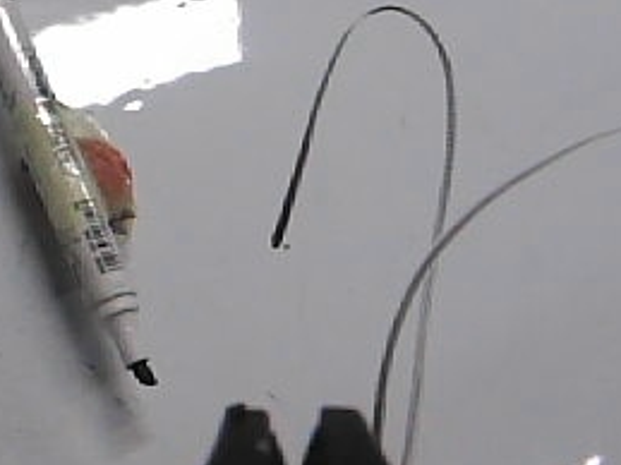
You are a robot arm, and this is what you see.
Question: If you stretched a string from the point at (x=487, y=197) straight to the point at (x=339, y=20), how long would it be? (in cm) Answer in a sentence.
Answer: The Euclidean distance from the point at (x=487, y=197) to the point at (x=339, y=20) measures 8.5 cm.

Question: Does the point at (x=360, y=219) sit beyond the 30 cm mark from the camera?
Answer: Yes

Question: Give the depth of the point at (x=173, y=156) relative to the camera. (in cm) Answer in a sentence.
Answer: Along the camera's viewing axis, the point at (x=173, y=156) is 37.9 cm out.

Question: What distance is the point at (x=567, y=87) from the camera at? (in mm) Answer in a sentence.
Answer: Measured from the camera, the point at (x=567, y=87) is 456 mm away.

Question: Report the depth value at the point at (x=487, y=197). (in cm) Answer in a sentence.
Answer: In camera coordinates, the point at (x=487, y=197) has a depth of 41.7 cm.

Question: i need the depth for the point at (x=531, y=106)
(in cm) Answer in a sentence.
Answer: Along the camera's viewing axis, the point at (x=531, y=106) is 44.4 cm out.

